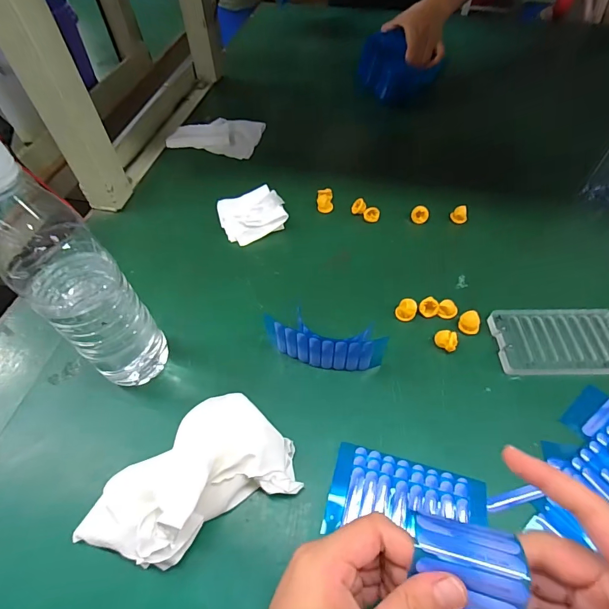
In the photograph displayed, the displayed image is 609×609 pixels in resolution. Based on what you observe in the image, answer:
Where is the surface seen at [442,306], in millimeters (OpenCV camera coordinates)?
(145, 2, 400)

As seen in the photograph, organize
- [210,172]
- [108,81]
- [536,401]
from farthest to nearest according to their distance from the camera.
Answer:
[108,81] > [210,172] > [536,401]

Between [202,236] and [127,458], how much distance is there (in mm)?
272

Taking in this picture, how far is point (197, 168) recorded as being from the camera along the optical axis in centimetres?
57.2

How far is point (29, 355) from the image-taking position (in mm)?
387

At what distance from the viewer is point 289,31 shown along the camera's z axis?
2.936 ft

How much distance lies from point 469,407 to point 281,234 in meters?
0.293

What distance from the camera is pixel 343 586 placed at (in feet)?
0.592

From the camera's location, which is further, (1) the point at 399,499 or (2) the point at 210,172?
(2) the point at 210,172

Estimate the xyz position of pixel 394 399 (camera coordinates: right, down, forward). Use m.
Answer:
(0.083, 0.087, 0.351)

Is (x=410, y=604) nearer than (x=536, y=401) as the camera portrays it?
Yes

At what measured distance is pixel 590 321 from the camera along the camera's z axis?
1.278 feet

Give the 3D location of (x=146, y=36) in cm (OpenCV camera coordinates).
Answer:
(-37.6, -63.8, 90.6)

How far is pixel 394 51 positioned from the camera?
0.649 meters

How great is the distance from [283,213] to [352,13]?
0.866 metres

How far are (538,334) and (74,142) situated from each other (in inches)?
21.23

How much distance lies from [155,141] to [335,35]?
0.589 m

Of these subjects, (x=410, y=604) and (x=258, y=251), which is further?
(x=258, y=251)

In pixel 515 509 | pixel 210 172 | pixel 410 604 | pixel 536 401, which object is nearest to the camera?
pixel 410 604

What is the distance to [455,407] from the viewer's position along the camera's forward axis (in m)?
0.348

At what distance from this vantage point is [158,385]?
0.366 metres

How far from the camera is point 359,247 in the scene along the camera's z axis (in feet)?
1.553

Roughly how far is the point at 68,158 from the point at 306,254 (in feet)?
1.001
